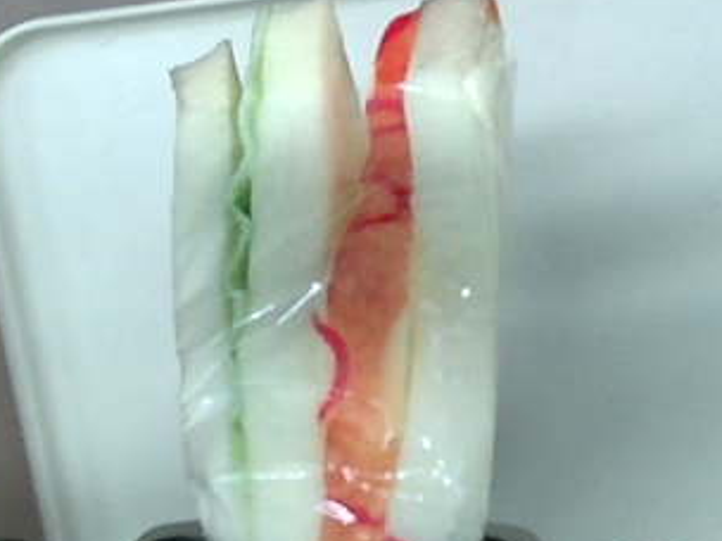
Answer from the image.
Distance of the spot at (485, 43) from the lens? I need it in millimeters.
126
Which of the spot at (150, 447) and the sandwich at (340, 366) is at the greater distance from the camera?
spot at (150, 447)
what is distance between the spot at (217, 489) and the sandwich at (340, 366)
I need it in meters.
0.021
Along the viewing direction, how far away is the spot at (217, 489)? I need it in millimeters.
116
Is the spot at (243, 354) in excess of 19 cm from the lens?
nope
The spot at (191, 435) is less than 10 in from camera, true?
yep
